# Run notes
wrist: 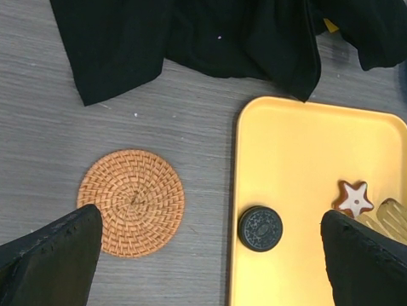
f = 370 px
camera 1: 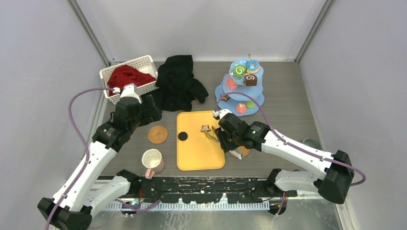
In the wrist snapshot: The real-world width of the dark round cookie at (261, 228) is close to 2 inches.
